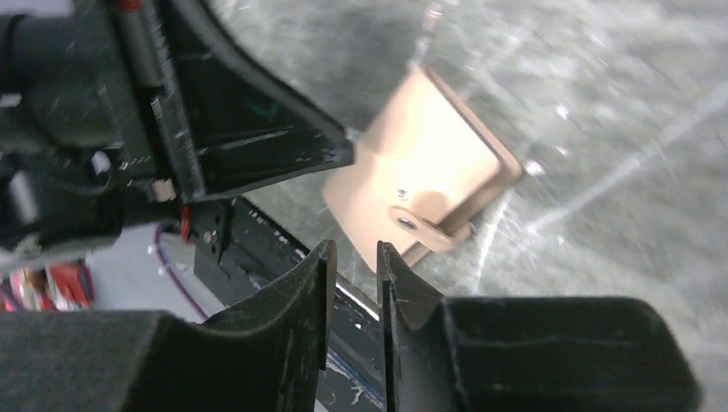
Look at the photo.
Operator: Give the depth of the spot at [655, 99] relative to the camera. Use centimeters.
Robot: 15.2
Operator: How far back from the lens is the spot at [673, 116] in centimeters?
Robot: 15.0
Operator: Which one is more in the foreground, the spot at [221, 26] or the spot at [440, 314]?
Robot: spot at [440, 314]
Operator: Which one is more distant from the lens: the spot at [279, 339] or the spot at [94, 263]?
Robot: spot at [94, 263]
